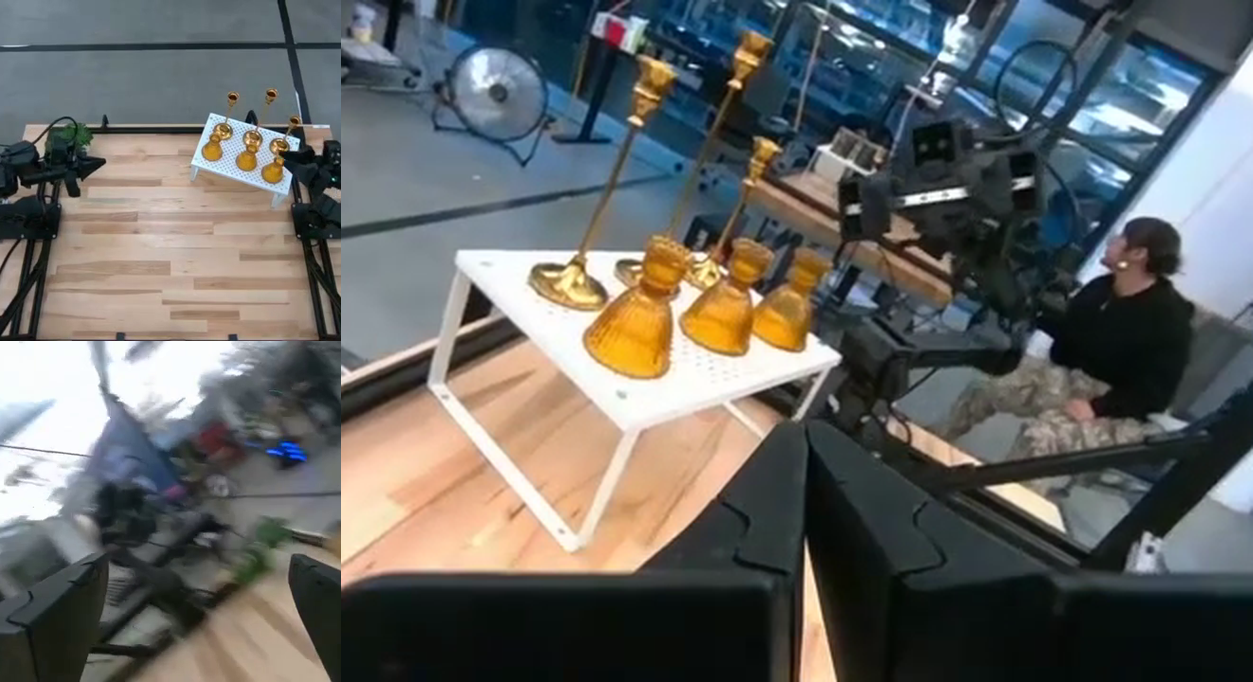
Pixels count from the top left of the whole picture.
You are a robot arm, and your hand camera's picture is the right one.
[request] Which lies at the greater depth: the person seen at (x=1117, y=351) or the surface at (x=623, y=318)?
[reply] person seen at (x=1117, y=351)
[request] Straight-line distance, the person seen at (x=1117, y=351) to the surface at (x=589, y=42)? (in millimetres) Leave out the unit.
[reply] 4095
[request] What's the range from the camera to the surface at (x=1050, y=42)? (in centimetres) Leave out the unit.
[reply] 376
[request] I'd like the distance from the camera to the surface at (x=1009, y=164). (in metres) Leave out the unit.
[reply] 0.64
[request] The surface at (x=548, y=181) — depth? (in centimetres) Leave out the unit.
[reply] 362
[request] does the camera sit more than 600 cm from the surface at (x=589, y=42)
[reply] No
